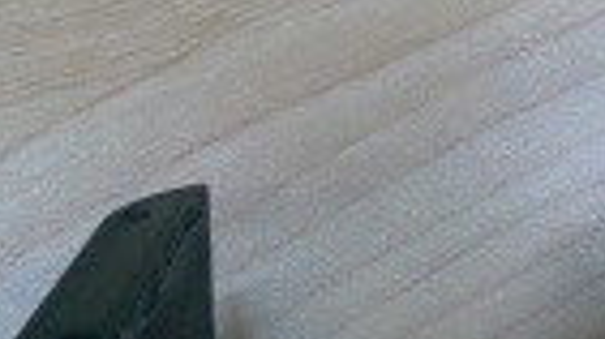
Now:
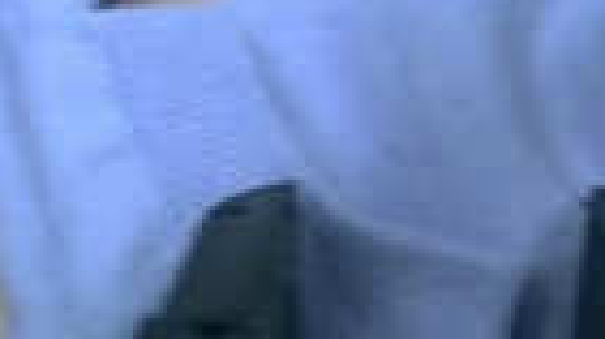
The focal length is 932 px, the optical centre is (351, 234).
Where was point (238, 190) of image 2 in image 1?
moved
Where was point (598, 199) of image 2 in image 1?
on the gripper
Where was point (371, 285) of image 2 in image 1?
moved
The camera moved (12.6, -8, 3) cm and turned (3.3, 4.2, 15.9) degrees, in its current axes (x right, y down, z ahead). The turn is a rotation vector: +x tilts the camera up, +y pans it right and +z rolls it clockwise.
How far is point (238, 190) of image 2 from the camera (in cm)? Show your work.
Same point in image 1: it moved, so can't triangulate
Estimated depth ≈ 9.8 cm
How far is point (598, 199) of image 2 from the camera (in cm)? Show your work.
Same point in image 1: it moves with the camera, so can't triangulate
Estimated depth ≈ 9.0 cm
